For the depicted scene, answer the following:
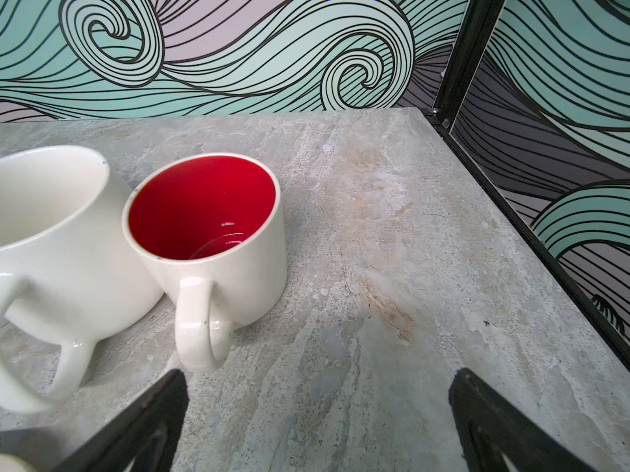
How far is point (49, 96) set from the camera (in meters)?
0.37

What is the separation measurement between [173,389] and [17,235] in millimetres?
163

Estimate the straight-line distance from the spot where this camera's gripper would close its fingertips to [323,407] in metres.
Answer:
0.08

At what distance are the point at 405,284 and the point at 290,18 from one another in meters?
0.36

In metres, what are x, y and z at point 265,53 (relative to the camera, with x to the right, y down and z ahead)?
(-0.070, -0.244, 0.378)

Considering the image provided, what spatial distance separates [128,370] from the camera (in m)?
0.17

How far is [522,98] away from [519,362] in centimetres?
31.5

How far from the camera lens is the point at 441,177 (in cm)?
31.2

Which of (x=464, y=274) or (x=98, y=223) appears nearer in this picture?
(x=98, y=223)

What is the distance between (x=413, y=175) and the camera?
0.31 m

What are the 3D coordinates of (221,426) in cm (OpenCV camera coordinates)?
(-5.3, 10.1, 15.2)

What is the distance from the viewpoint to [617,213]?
0.839ft

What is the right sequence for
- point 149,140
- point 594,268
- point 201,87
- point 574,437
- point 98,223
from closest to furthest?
point 98,223 → point 574,437 → point 594,268 → point 149,140 → point 201,87

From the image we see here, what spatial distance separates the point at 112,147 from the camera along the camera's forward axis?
31.6cm

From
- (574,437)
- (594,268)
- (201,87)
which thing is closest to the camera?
(574,437)

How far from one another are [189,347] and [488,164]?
0.45 m

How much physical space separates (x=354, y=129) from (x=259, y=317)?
28.4cm

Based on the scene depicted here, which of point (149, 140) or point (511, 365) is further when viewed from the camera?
point (149, 140)

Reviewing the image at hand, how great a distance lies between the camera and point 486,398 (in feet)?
0.26

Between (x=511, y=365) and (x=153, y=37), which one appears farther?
(x=153, y=37)

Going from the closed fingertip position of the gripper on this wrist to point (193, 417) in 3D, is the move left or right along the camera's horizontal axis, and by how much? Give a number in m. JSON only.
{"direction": "left", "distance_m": 0.070}

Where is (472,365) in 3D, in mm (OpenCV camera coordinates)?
(107, 82, 182)

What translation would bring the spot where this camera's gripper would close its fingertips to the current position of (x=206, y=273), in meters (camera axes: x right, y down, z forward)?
(-0.055, -0.032, 0.038)

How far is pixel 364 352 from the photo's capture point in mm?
183

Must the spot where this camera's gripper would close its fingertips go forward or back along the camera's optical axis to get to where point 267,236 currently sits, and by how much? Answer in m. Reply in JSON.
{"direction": "forward", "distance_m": 0.051}

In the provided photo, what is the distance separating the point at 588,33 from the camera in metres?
0.26

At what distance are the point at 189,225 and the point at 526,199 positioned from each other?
39.8cm
